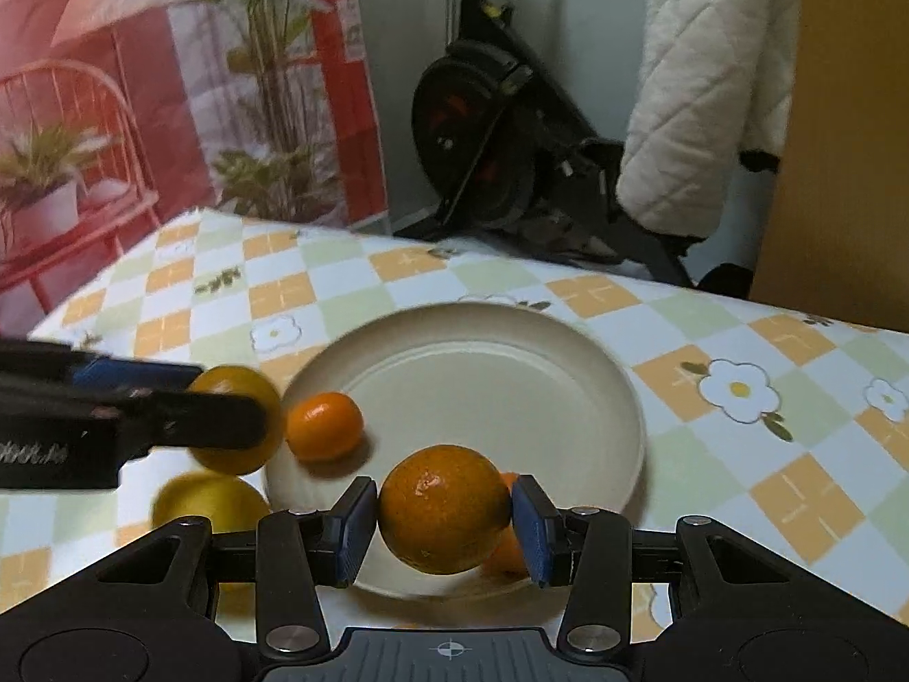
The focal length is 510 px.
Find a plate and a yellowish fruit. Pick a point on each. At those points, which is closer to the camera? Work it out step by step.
Plate: pixel (515, 385), depth ≈ 29.8 cm
Yellowish fruit: pixel (442, 516), depth ≈ 12.8 cm
Comparison: 12.8 < 29.8
Closer to the camera: yellowish fruit
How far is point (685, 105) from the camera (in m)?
0.53
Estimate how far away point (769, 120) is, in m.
0.50
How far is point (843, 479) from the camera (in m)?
0.22
